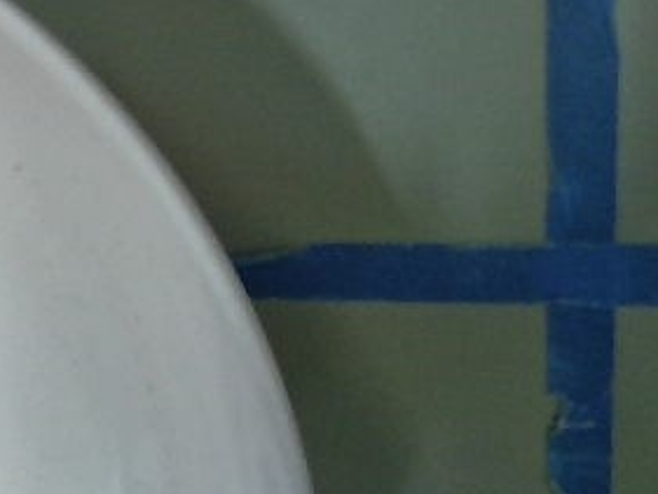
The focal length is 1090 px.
- Does point x=504, y=481 appear closer to the camera than point x=633, y=40 in this picture?
- No
- What's the camera depth reading for point x=602, y=401 in inches?
- 6.9 inches
- Point x=509, y=3 from point x=183, y=392, distance in inches?
- 2.8 inches
- Depth-wise, point x=305, y=134 or point x=69, y=158: which comes first?
- Point x=69, y=158
- What depth would a depth sensor at the camera report for point x=509, y=3 in inches?
- 6.2 inches
